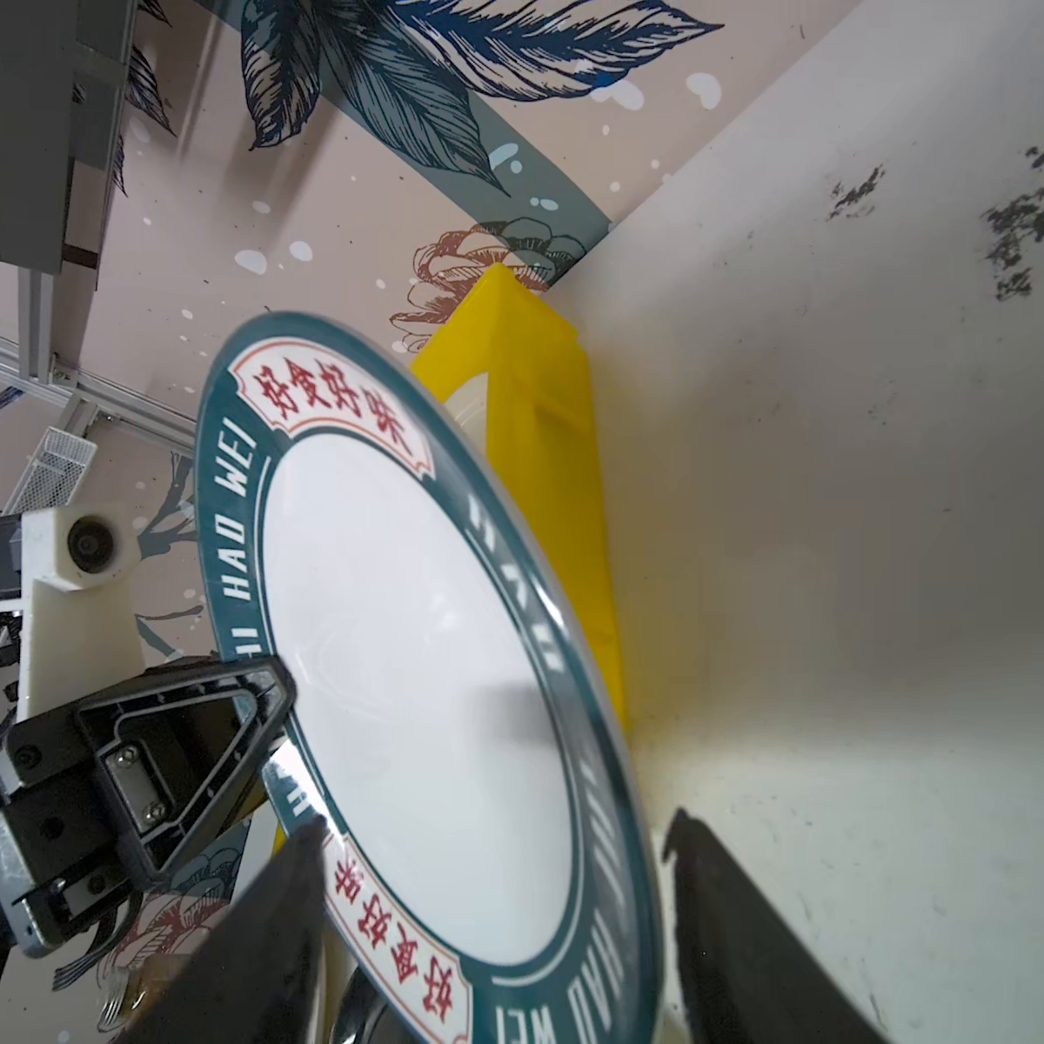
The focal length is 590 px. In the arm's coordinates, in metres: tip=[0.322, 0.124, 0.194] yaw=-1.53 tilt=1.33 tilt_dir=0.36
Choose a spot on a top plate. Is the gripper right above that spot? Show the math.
Top plate: pixel (372, 563)
Going straight down, the gripper lands at: (568, 862)
Error right in the image ≈ -0.033 m
Error up in the image ≈ 0.066 m
Image right, in the arm's axes = (cos(yaw), sin(yaw)) = (cos(-1.53), sin(-1.53)) = (0.041, -0.999)
Image up, in the arm's axes = (-sin(yaw), cos(yaw)) = (0.999, 0.041)
Move = error right × image right + error up × image up = -0.033 × (0.041, -0.999) + 0.066 × (0.999, 0.041) = (0.065, 0.036) m
New position = tip + move = (0.322, 0.124) + (0.065, 0.036) = (0.387, 0.160) m
Distance to move = √(0.065² + 0.036²) = 0.074 m
Lined up (within 0.02 m)? 0.074 ≥ 0.02, so no
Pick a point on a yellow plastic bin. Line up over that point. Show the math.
Yellow plastic bin: pixel (505, 364)
Going straight down, the gripper lands at: (568, 862)
Error right in the image ≈ -0.088 m
Error up in the image ≈ 0.279 m
Image right, in the arm's axes = (cos(yaw), sin(yaw)) = (cos(-1.53), sin(-1.53)) = (0.041, -0.999)
Image up, in the arm's axes = (-sin(yaw), cos(yaw)) = (0.999, 0.041)
Move = error right × image right + error up × image up = -0.088 × (0.041, -0.999) + 0.279 × (0.999, 0.041) = (0.275, 0.099) m
New position = tip + move = (0.322, 0.124) + (0.275, 0.099) = (0.597, 0.223) m
Distance to move = √(0.275² + 0.099²) = 0.292 m
Lined up before the move (within 0.02 m)? 0.292 ≥ 0.02, so no
